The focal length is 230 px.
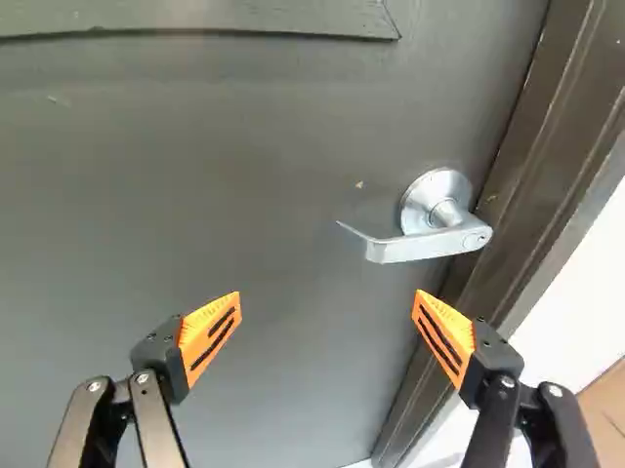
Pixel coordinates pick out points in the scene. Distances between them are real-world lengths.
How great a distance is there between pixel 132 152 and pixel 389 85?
0.207m

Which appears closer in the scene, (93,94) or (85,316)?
(93,94)

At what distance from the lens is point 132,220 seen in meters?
0.200

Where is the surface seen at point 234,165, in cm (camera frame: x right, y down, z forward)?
(-7.1, -6.6, 19.6)

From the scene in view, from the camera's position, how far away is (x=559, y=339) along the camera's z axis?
0.513 m

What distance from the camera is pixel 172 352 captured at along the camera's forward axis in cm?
11.4

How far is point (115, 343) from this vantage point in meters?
0.269

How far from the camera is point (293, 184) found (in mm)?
217

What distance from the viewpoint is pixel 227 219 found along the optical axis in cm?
22.0

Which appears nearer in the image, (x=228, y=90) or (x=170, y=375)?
(x=170, y=375)

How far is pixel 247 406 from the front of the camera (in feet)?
1.368

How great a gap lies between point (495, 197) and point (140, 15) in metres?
0.337

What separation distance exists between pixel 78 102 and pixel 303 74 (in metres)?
0.153

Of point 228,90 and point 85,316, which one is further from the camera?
point 85,316

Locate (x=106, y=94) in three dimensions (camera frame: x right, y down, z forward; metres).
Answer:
(-0.142, -0.100, 0.152)

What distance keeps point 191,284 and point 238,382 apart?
0.215 m

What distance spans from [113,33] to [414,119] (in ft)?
0.736

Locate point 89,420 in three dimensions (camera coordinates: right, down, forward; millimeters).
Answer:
(-88, 67, 86)

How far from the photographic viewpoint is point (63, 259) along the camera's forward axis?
204mm

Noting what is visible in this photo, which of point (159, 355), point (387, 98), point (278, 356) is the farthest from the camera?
point (278, 356)

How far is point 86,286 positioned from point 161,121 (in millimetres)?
179

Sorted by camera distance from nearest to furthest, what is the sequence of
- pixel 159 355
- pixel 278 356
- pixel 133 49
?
pixel 159 355
pixel 133 49
pixel 278 356

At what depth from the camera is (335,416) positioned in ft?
1.784
